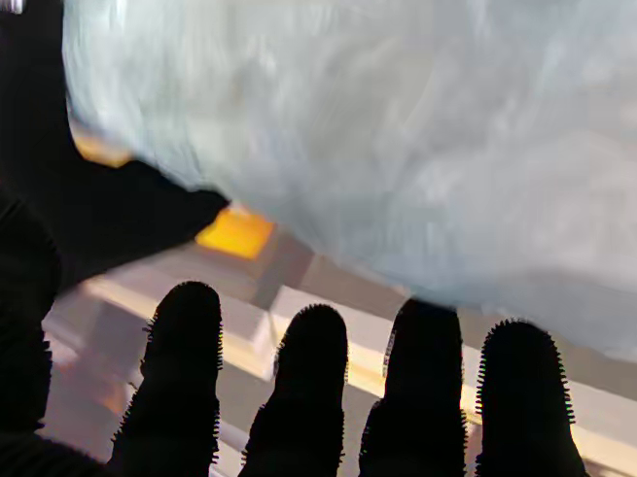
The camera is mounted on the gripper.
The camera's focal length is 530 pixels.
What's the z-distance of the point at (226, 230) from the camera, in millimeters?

Approximately 663 millimeters.

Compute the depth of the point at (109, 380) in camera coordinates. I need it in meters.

Approximately 0.628 meters.

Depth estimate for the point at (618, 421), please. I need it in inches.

Approximately 15.9 inches.

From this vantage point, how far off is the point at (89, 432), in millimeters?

Approximately 603 millimeters.

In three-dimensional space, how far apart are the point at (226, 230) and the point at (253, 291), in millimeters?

Approximately 104 millimeters.

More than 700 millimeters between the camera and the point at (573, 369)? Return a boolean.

False

